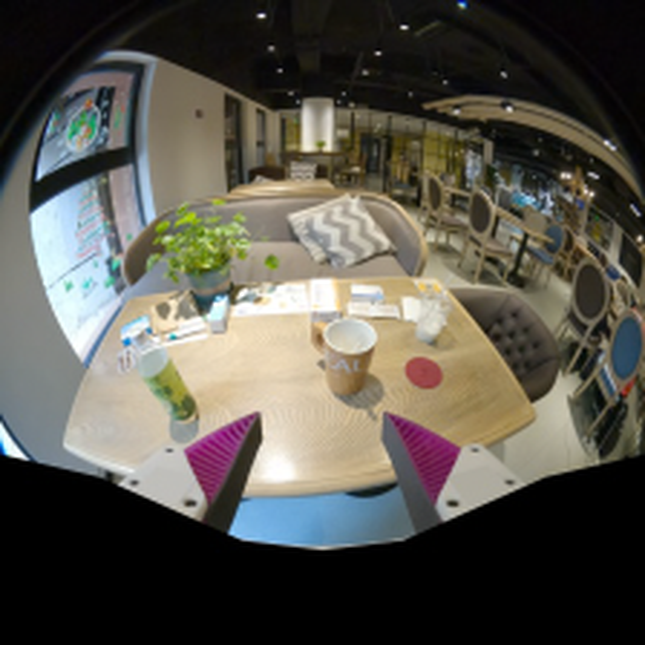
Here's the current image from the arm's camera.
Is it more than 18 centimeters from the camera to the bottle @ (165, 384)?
yes
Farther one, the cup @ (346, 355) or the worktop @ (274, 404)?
the worktop
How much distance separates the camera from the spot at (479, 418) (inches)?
roughly 16.4 inches
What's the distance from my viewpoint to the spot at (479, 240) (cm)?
roughly 213.0 centimeters
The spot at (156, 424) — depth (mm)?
roughly 387 millimeters
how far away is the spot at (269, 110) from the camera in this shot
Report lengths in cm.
roughly 415.5 centimeters
